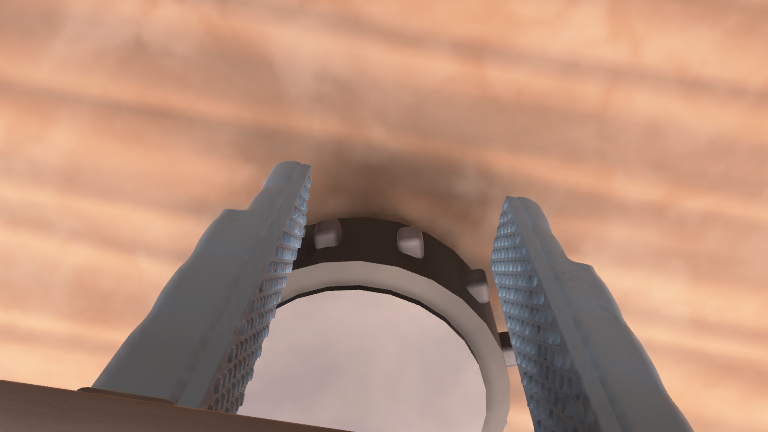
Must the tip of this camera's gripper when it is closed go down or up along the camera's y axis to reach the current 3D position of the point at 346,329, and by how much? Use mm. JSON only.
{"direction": "down", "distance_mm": 35}

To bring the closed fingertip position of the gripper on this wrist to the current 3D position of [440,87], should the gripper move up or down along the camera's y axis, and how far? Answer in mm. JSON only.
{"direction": "up", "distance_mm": 42}

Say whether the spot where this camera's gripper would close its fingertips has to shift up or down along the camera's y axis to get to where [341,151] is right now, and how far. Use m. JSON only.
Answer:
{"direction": "up", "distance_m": 0.022}

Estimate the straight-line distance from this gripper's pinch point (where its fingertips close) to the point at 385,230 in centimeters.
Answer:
1.2

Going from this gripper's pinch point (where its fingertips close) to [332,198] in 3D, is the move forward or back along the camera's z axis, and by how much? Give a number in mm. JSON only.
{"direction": "forward", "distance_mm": 22}

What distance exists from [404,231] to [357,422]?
0.063 metres

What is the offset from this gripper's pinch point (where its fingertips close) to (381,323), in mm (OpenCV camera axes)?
(-7, 33, -11)

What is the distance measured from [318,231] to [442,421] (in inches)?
2.87

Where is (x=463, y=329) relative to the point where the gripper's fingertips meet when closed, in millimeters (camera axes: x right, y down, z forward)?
(18, 35, -7)

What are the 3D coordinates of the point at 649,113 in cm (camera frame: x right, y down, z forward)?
(8.7, -3.4, 21.6)

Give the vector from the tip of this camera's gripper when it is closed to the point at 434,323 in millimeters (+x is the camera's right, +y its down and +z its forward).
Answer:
(9, 33, -11)

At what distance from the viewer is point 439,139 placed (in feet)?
0.726

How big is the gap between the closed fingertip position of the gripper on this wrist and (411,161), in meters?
0.025

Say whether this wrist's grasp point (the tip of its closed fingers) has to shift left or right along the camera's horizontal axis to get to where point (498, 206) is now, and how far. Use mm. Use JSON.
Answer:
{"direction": "right", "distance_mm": 34}

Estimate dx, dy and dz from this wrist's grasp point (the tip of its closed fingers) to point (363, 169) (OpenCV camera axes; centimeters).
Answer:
(-1.3, -1.6, 1.8)

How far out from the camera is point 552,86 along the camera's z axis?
0.214 meters

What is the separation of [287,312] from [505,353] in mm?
74

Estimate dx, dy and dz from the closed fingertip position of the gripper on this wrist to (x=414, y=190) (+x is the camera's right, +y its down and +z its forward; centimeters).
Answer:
(0.5, -0.8, 2.0)

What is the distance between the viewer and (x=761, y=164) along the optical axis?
0.726 feet

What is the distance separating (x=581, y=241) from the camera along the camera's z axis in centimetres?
23.4
